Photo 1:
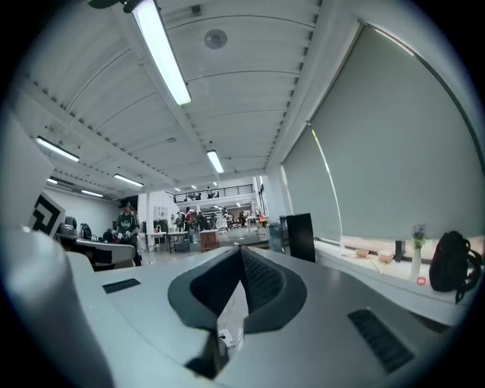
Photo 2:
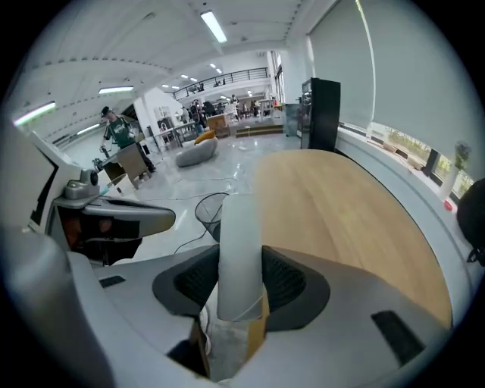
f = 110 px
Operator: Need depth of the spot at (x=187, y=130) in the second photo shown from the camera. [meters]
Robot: 3.75 meters.
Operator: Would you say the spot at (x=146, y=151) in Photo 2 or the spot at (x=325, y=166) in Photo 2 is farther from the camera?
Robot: The spot at (x=146, y=151) in Photo 2.
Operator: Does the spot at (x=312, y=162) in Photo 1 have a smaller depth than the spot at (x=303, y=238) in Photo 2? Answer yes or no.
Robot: No.
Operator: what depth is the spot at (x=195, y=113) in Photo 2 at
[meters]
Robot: 3.94 meters.
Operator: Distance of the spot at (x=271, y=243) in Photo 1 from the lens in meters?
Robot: 2.98 meters.
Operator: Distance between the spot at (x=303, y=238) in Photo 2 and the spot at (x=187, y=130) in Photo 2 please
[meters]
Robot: 4.81 meters.
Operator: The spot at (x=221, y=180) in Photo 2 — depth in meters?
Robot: 1.35 meters.
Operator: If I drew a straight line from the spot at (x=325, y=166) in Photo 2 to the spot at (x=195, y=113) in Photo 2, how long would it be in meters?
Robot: 5.21 meters.
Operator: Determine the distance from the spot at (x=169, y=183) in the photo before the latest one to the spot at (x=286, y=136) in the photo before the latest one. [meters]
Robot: 4.02 meters.
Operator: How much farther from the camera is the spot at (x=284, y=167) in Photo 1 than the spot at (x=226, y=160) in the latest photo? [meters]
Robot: 1.36 meters.
